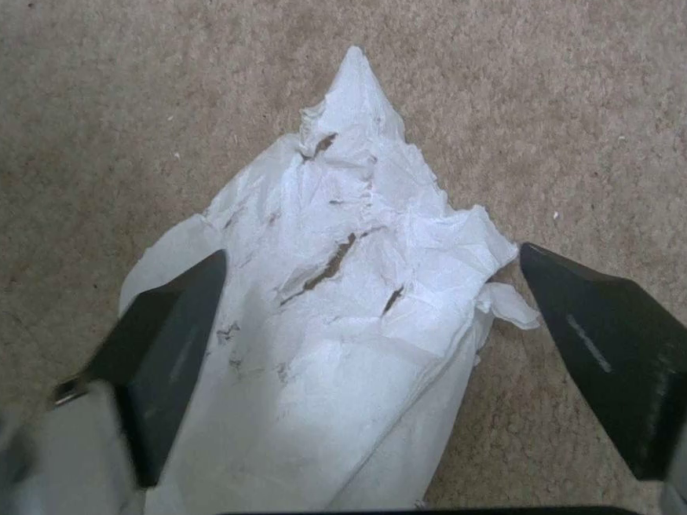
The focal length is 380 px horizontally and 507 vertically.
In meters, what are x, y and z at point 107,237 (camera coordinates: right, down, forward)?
(-0.089, -0.006, 0.142)

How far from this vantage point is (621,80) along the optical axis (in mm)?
159

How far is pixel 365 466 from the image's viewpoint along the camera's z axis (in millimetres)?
111

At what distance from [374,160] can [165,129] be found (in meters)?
0.083

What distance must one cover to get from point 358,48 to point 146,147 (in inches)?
3.57

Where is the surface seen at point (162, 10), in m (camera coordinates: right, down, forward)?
(-0.078, -0.080, 0.164)

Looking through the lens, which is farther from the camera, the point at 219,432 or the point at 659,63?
the point at 659,63

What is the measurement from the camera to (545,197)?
0.146m

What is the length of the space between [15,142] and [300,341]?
13.0 centimetres

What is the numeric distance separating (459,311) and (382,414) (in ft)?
0.120

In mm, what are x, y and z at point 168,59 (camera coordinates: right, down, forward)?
(-73, -62, 158)

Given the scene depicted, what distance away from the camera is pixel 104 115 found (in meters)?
0.152

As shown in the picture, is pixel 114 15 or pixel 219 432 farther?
pixel 114 15

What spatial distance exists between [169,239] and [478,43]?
140 millimetres

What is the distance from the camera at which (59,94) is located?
0.504 ft

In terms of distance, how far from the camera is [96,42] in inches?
6.29

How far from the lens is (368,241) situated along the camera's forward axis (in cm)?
13.9

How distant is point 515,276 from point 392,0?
0.103m

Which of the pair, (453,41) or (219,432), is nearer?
(219,432)

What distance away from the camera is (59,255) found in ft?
0.463

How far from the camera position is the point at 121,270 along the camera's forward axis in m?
0.140
